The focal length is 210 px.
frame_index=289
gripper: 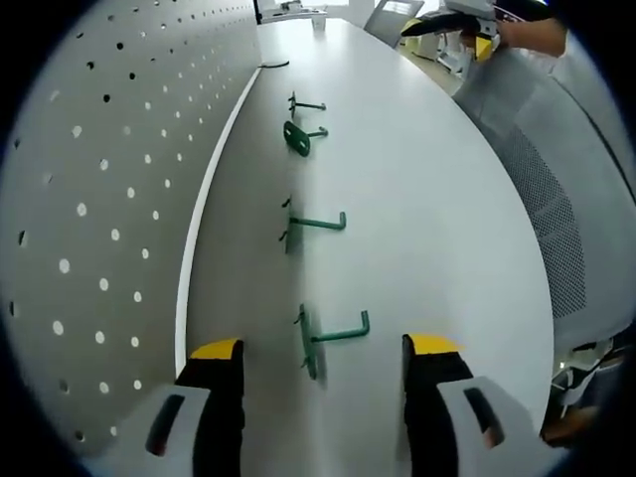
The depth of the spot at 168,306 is 10.9 cm.
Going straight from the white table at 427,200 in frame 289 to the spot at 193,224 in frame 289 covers 19.8 cm.
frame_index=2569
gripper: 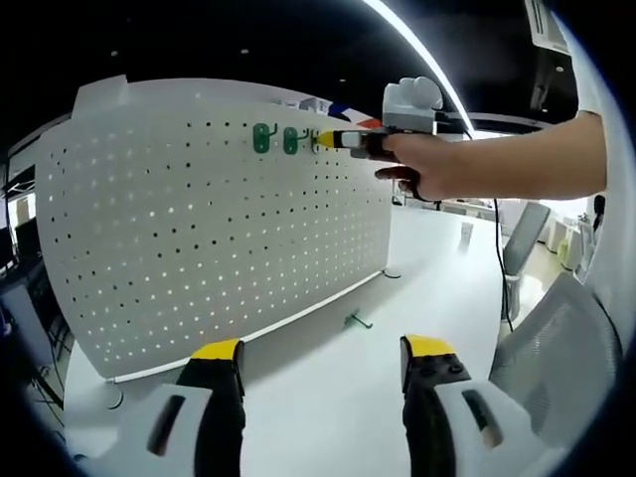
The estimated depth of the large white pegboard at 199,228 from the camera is 23.5 cm.
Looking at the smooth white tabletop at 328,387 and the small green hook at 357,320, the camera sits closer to the smooth white tabletop.
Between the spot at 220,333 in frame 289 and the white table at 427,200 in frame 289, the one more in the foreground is the spot at 220,333 in frame 289.
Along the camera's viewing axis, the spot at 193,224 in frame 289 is 14.9 cm out.
